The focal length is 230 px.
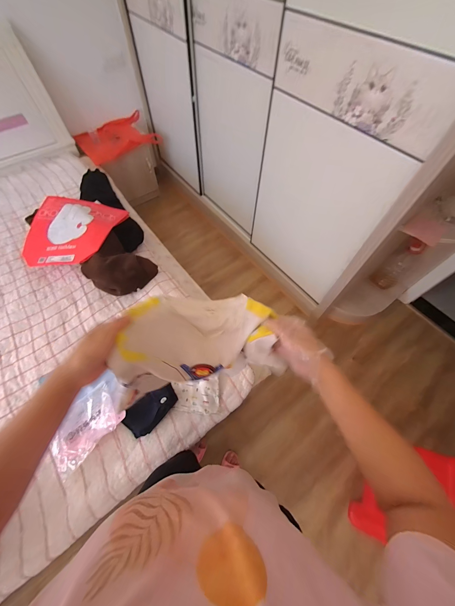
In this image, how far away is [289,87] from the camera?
2.939 feet

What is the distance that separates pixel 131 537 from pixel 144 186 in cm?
219.5

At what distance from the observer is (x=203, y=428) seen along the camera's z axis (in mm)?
835

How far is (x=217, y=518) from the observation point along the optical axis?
0.237 meters

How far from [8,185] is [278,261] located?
1.817 m

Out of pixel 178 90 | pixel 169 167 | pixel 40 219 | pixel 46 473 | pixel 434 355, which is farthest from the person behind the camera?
pixel 169 167

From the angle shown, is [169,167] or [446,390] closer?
[446,390]

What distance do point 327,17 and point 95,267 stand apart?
1188 mm

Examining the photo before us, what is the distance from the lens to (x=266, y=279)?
1.694 m

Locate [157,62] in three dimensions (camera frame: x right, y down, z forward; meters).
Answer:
(-0.497, -1.716, 1.668)

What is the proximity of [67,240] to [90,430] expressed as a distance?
0.855 meters

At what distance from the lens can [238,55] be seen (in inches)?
41.40

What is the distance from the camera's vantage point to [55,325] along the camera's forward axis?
1.021 metres

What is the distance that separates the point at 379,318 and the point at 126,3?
8.402ft

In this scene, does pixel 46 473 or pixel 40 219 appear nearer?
pixel 46 473

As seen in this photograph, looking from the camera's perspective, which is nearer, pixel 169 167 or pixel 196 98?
pixel 196 98

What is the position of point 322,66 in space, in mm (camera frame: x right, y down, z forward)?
(315, -779, 772)

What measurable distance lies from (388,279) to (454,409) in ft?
2.555

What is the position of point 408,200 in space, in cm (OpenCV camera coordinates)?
(57.7, -33.0, 74.9)

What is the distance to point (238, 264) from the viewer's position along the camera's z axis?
5.897 ft

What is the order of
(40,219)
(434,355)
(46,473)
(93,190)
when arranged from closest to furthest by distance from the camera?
(46,473) → (40,219) → (434,355) → (93,190)

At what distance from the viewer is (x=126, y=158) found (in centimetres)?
170.8

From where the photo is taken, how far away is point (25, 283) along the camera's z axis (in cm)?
113.1
